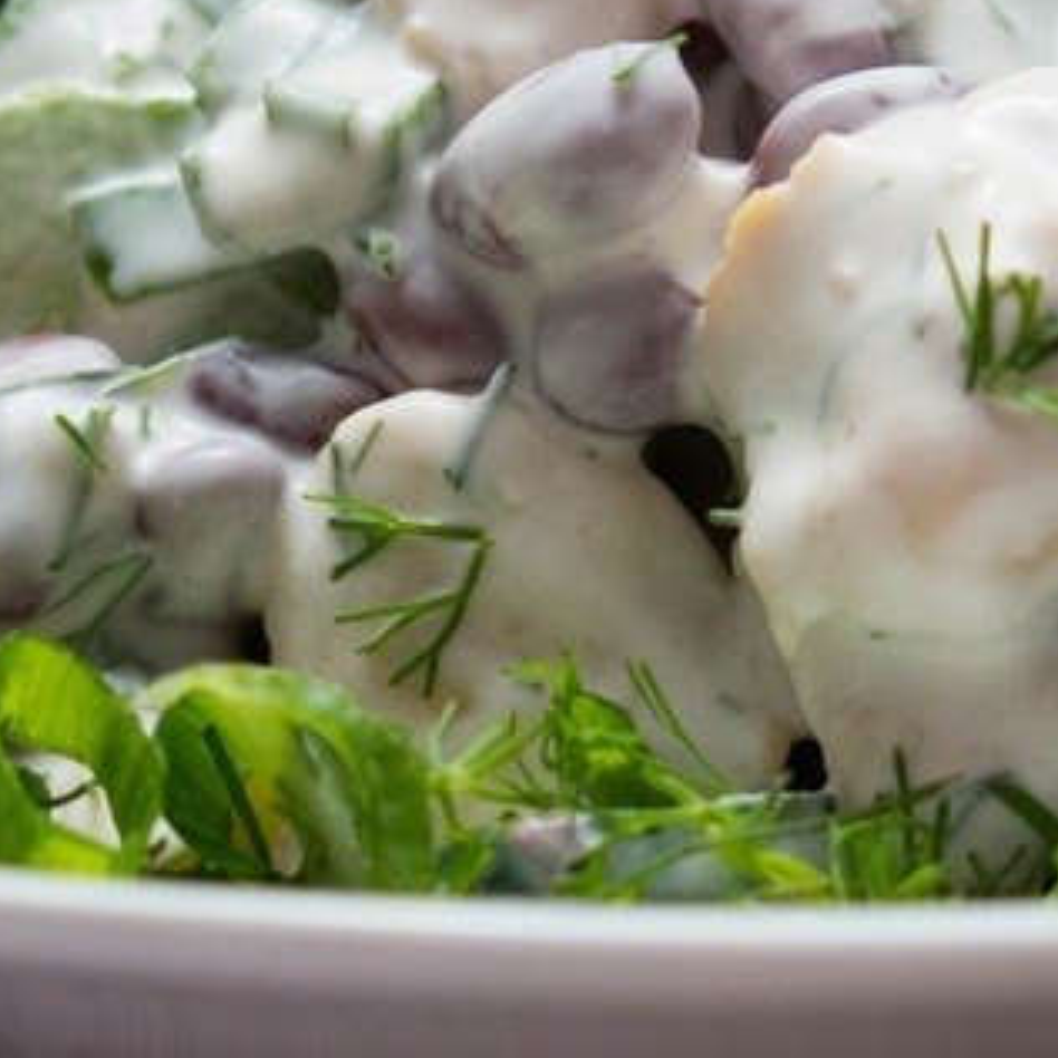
Question: How far away from the viewer does the spot at pixel <182, 721> sit?
Answer: 23.2 centimetres

Question: I'd like the distance from the camera to the chopped green onion seen at <292, 781>.
Answer: 23.0 centimetres

Question: Tell me how far into the scene the spot at pixel <309, 487> sits, measured from the camera.
Answer: 25.6 centimetres

Question: What's the camera depth reading for the spot at pixel <661, 691>?
Answer: 24.9 centimetres

Question: How far from the camera would you say the spot at pixel <289, 369> is?
Answer: 26.1 centimetres

